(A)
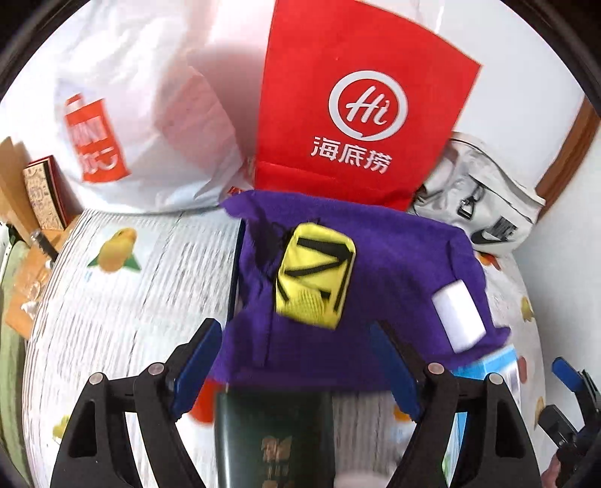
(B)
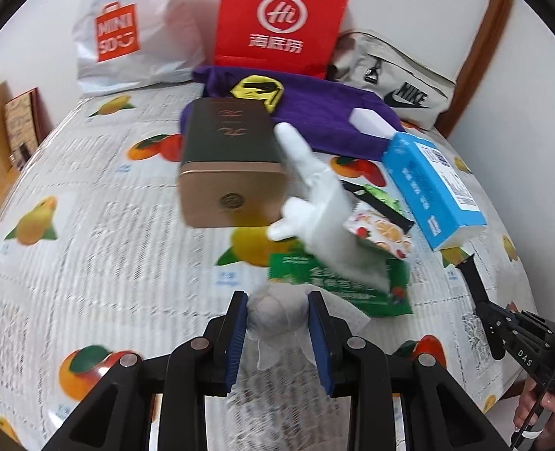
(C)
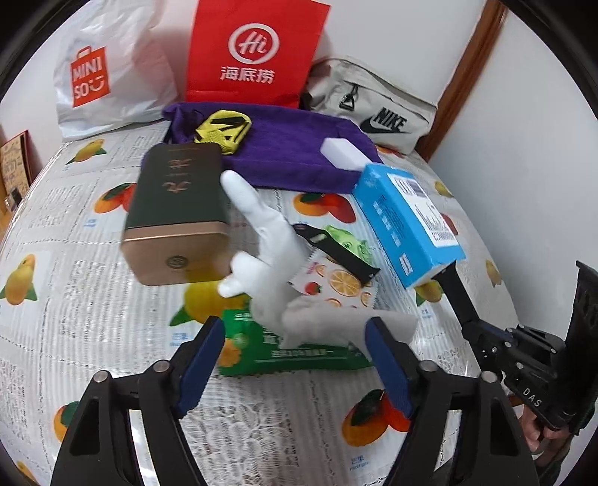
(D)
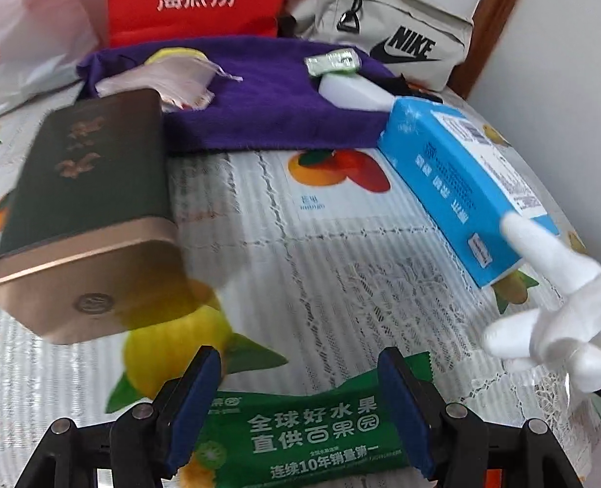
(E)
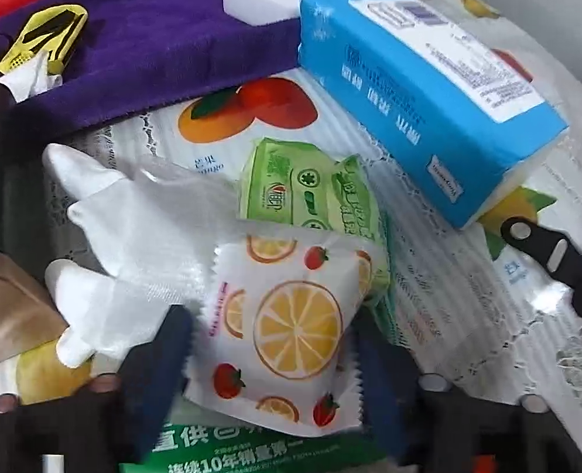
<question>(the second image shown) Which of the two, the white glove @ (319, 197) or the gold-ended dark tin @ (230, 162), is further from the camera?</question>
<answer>The white glove</answer>
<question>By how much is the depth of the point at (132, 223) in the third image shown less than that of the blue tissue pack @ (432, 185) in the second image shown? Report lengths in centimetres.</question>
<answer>10.7 cm</answer>
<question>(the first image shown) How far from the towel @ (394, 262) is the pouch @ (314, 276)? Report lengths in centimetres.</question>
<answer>Around 12.3 cm</answer>
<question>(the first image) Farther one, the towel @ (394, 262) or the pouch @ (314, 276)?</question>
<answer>The towel</answer>
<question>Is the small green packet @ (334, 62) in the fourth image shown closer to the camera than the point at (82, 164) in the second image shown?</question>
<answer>No</answer>
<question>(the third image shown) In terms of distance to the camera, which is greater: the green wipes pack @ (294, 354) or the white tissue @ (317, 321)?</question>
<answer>The green wipes pack</answer>
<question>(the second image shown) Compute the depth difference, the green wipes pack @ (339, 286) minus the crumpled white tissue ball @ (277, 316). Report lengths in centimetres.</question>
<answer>Around 7.0 cm</answer>
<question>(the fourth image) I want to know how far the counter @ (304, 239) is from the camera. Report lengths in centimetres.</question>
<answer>Around 18.0 cm</answer>
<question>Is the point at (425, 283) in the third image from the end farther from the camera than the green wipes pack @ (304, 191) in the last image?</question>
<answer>Yes</answer>
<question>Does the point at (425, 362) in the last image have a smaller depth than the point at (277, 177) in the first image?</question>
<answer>Yes</answer>
